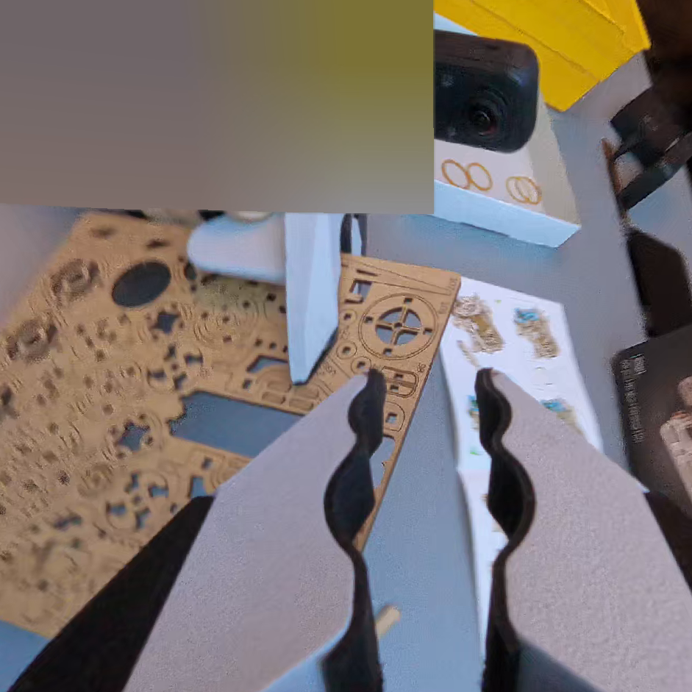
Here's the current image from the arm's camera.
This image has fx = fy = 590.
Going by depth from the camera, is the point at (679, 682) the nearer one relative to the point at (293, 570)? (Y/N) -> Y
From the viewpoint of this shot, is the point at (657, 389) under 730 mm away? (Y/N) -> Y
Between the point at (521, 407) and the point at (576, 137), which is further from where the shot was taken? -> point at (576, 137)
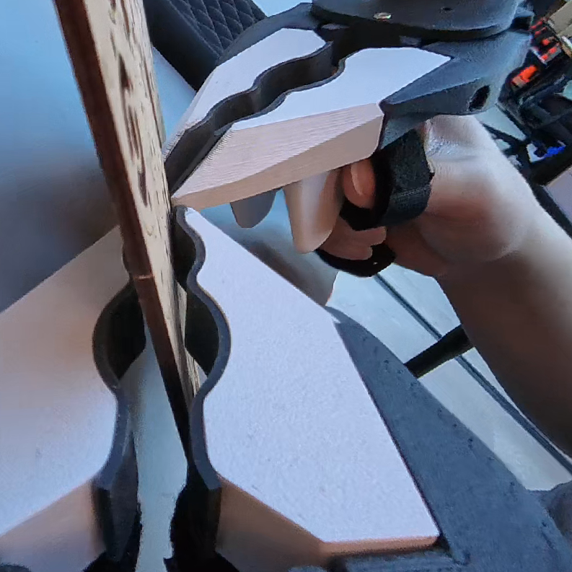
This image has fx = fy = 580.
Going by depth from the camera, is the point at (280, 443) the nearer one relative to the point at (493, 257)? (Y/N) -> Y
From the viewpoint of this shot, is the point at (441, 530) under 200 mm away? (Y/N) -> Y
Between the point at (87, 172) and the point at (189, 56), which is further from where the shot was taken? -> point at (189, 56)
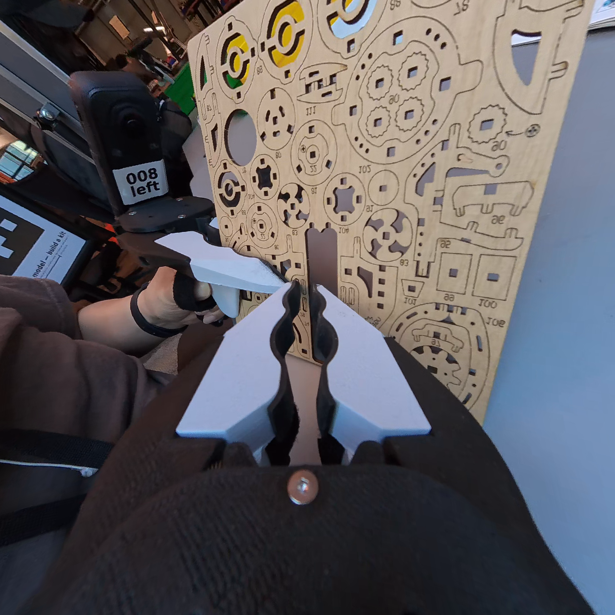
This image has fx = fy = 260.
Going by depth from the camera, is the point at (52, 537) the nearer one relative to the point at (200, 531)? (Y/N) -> N
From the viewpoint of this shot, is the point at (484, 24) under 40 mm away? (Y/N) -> N
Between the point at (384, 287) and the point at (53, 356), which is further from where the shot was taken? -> point at (53, 356)
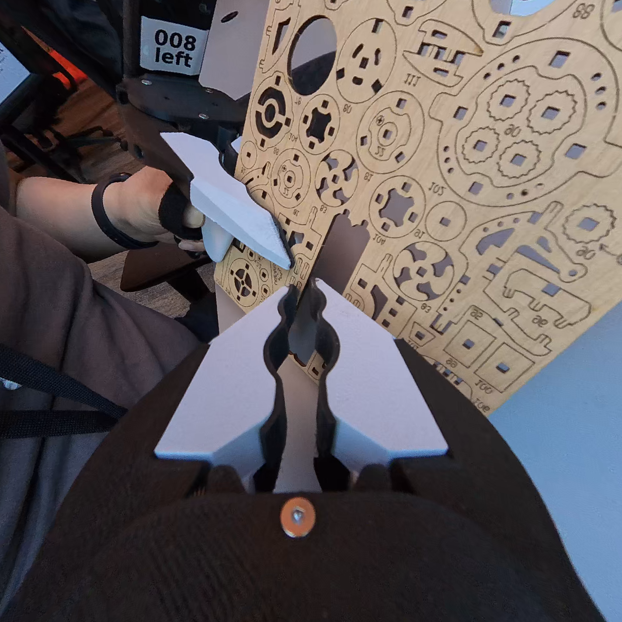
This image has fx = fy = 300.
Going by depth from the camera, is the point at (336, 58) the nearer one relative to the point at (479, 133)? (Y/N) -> N
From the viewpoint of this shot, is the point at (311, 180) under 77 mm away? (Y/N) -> N
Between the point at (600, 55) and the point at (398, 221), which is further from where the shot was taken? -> point at (398, 221)
